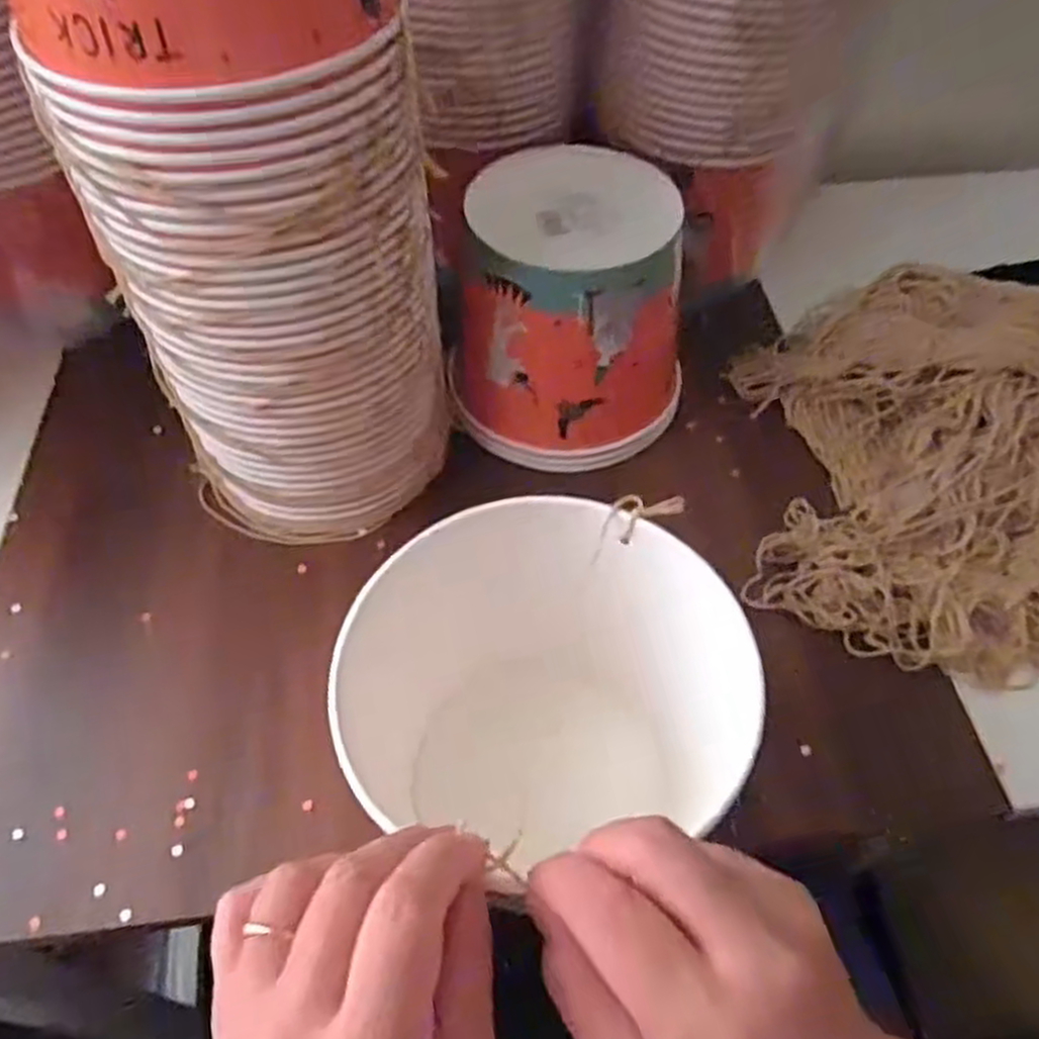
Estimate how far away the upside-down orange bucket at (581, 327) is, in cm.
51.9
